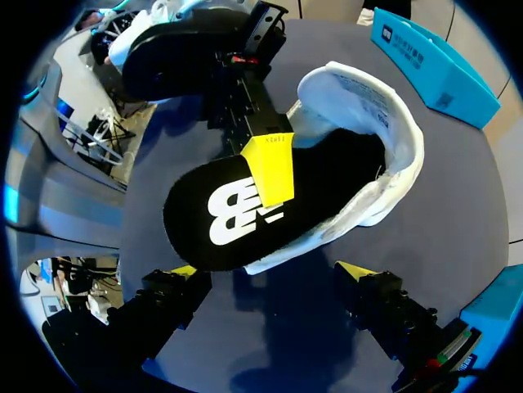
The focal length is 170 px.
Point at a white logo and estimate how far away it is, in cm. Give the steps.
Pixel: (243, 212)
Edge pixels: (216, 189), (254, 230)
Apparent span = √((254 − 216)² + (230 − 189)²) = 56 px
Actual span ≈ 3.0 cm
Depth = focal length × actual span / apparent span = 170 × 3.0 / 56 = 9.1 cm
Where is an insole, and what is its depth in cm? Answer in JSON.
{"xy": [218, 225], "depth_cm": 8.5}
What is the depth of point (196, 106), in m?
0.286
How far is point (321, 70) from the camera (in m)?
0.064
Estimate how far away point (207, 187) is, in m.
0.083
